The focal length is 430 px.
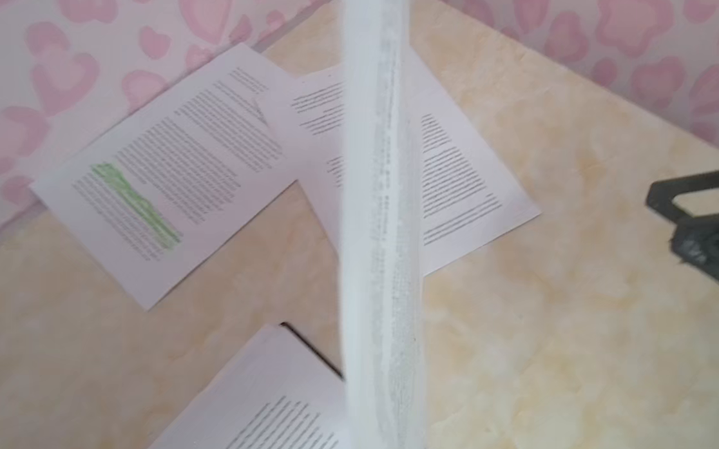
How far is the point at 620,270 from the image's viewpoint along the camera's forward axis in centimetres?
40.4

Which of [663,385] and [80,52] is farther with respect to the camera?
[80,52]

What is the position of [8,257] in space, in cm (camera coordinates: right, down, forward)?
(-34.3, 3.4, 45.5)

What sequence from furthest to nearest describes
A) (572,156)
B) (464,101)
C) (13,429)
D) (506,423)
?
(464,101)
(572,156)
(13,429)
(506,423)

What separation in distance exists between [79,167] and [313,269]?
11.38 inches

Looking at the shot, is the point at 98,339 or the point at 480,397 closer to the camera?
the point at 480,397

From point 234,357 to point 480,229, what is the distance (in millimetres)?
265

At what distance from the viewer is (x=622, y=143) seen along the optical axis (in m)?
0.49

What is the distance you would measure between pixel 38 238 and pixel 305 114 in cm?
30.1

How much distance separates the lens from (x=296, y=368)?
1.217 feet

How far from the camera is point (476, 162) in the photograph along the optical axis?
1.602 ft

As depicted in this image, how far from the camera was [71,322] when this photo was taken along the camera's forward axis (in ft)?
1.35

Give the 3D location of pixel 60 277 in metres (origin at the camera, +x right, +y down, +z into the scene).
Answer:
(-0.286, 0.051, 0.440)

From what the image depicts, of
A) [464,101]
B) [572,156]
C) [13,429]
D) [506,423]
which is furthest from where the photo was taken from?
[464,101]

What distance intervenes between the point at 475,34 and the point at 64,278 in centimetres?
54.9

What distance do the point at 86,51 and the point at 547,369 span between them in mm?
536

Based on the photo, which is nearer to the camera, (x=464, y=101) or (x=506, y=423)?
(x=506, y=423)

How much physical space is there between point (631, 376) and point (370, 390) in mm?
359

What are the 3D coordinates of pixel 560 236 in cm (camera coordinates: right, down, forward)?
(20.6, 1.2, 43.0)

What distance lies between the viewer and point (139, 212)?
0.48 meters

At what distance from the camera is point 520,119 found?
518 millimetres

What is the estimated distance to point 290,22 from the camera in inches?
25.52

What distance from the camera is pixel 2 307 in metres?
0.43
